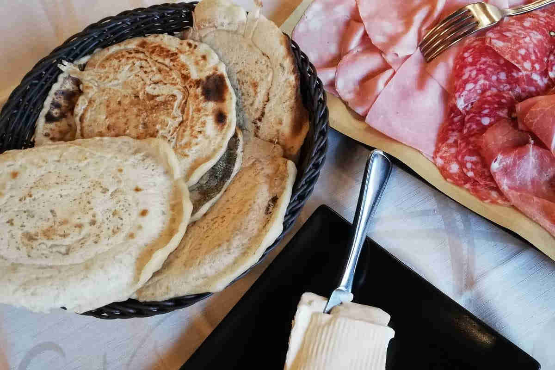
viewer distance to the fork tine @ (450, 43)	458 millimeters
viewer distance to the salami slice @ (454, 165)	444 millimeters
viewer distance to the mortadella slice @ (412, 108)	462 millimeters
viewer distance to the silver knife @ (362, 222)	432 millimeters
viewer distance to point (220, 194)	412 millimeters
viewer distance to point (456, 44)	461 millimeters
